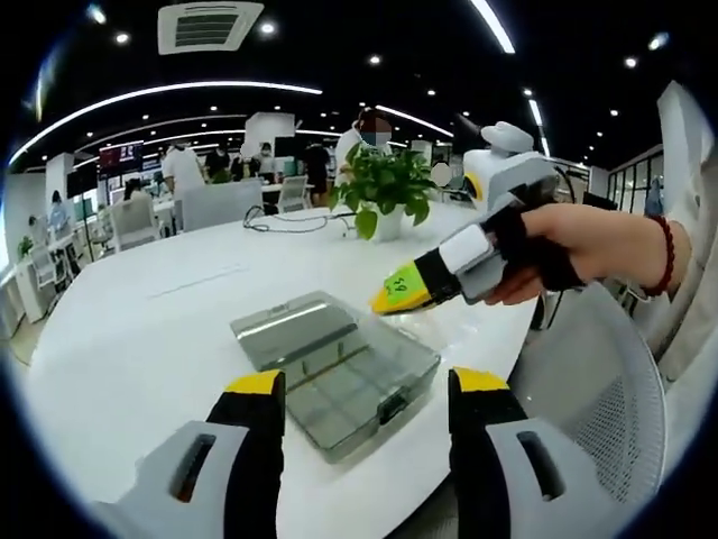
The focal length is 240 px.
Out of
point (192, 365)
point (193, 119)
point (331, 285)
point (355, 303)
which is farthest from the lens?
point (193, 119)

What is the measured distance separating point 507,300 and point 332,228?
791 mm

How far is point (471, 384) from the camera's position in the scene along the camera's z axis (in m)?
0.09

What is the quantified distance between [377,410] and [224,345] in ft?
0.80

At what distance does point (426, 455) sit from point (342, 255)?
1.740ft

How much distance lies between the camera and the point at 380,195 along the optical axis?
0.68 meters

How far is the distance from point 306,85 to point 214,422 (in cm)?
508.3

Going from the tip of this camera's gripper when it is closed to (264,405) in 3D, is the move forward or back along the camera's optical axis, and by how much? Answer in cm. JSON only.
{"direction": "back", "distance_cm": 4.4}

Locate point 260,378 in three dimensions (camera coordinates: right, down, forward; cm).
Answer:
(-4.6, 4.8, 8.9)

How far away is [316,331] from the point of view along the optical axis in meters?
0.29

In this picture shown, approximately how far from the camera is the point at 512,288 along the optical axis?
161 millimetres

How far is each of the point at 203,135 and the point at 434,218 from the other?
20.777 ft

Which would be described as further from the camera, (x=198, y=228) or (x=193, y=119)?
(x=193, y=119)

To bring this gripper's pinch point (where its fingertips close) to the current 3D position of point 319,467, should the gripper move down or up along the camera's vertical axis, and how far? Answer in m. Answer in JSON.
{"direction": "down", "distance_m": 0.118}

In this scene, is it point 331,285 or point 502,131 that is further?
point 331,285

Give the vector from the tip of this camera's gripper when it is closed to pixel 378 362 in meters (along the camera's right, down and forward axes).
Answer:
(0.014, 0.061, 0.171)

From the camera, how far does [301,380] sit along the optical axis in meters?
0.25

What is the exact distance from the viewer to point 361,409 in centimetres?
21.9

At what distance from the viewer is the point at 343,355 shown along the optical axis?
292mm

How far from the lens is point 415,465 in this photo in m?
0.16

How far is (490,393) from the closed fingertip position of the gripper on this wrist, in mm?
62

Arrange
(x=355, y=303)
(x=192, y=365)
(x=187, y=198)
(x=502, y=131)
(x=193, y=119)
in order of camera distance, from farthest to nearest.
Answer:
1. (x=193, y=119)
2. (x=187, y=198)
3. (x=355, y=303)
4. (x=192, y=365)
5. (x=502, y=131)

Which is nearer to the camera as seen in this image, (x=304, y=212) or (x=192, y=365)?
(x=192, y=365)

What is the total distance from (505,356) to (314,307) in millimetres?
297

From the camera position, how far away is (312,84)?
11.636 ft

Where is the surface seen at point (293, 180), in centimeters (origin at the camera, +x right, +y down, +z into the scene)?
(-92.0, -113.8, 280.7)

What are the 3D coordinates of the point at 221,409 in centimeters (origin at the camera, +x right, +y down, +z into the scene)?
(-5.2, 5.1, 6.3)
